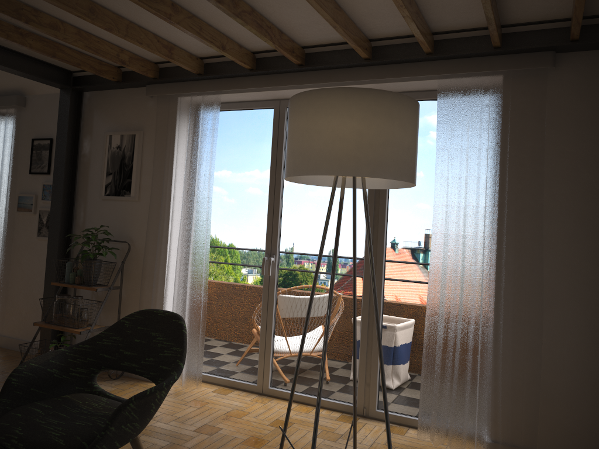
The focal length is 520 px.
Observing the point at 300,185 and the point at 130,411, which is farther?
the point at 300,185

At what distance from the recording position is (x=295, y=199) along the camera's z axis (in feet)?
12.8

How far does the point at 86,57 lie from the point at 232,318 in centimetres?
229

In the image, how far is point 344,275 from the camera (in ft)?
12.1

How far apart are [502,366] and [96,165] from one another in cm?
351

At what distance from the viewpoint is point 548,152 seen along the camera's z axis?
298cm

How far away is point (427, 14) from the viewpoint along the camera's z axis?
289 centimetres

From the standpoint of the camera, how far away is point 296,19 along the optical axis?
306cm

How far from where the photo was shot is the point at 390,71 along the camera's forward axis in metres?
3.32

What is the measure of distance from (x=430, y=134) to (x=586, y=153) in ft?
3.14

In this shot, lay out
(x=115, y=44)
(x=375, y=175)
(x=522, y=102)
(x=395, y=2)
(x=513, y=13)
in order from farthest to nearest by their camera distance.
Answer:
1. (x=115, y=44)
2. (x=522, y=102)
3. (x=513, y=13)
4. (x=395, y=2)
5. (x=375, y=175)

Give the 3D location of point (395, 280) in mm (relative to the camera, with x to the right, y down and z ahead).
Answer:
(653, 536, 3540)

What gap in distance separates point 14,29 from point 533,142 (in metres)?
3.33

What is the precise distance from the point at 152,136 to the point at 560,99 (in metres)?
2.98

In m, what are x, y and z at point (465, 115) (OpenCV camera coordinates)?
(1.02, -0.53, 3.17)

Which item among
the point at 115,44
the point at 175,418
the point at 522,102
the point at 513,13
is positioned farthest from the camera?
the point at 115,44

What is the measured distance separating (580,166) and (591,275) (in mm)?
602

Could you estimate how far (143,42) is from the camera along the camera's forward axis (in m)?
3.32

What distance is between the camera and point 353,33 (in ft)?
9.95

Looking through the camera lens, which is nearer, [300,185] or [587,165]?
[587,165]

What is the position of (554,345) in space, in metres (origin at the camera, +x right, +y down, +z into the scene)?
(1.42, 0.80, 2.90)

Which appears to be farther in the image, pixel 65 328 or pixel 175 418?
pixel 65 328

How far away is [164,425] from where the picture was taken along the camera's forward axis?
10.5 feet
